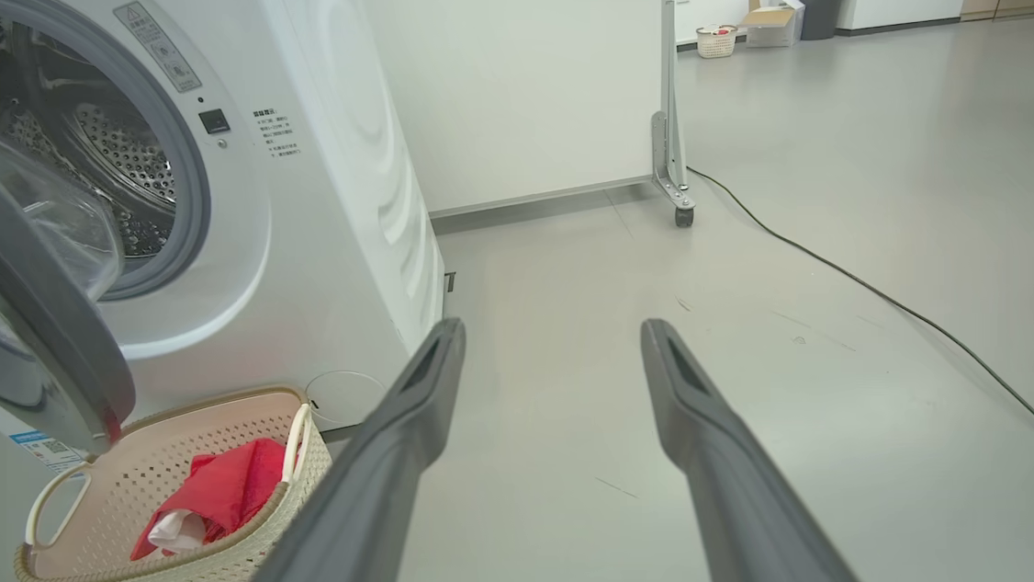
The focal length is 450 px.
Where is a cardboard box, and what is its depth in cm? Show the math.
Location: (769, 23)
Edge pixels: (746, 15), (800, 27)
Span in the image = sqrt((800 - 746)**2 + (27 - 15)**2) = 55 px
Actual span ~ 34.6 cm
Distance = focal length * actual span / span in the image = 450 * 34.6 / 55 = 283.1 cm
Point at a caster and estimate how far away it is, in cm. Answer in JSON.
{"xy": [684, 214], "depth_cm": 100.9}
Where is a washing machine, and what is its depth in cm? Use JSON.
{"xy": [165, 83], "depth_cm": 39.9}
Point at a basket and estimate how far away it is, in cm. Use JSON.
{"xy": [178, 439], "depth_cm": 57.8}
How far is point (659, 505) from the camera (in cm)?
51.6
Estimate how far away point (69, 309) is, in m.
0.255
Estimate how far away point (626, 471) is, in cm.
55.9
